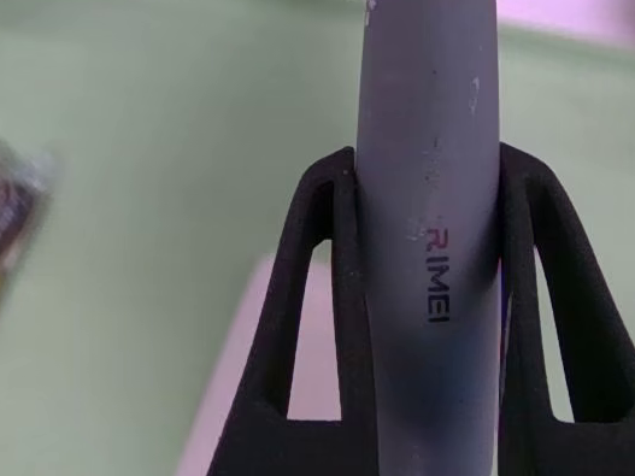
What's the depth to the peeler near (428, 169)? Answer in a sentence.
The range from the camera to the peeler near (428, 169) is 4.2 inches.
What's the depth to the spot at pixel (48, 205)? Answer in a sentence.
The range from the camera to the spot at pixel (48, 205) is 12.0 inches.
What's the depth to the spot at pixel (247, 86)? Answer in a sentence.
The range from the camera to the spot at pixel (247, 86) is 11.9 inches.
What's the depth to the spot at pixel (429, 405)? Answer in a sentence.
The range from the camera to the spot at pixel (429, 405) is 4.5 inches.
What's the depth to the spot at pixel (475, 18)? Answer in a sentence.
The range from the camera to the spot at pixel (475, 18) is 4.1 inches.
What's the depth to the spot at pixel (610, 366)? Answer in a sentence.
The range from the camera to the spot at pixel (610, 366) is 3.3 inches.
